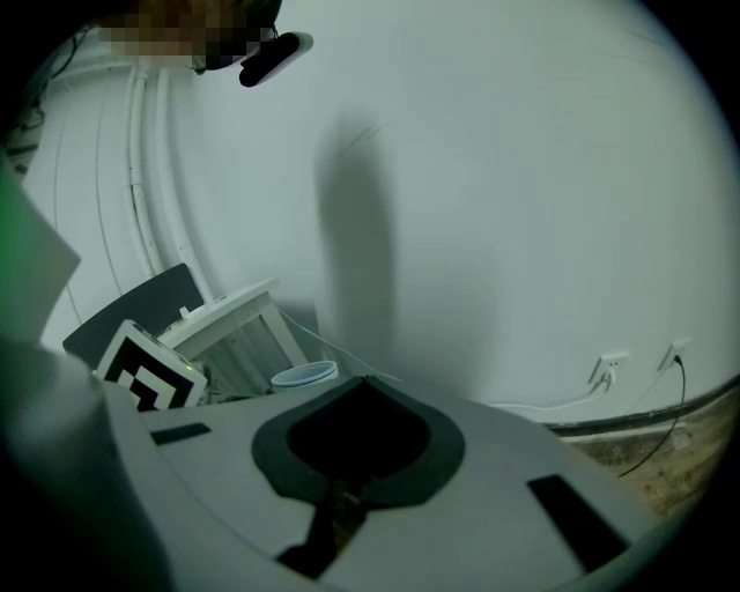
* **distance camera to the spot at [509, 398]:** 38.3 cm
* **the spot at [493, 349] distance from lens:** 35.4 cm
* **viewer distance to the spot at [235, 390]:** 79.6 cm
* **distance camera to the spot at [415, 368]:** 52.0 cm
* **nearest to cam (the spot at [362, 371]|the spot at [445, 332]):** the spot at [445, 332]
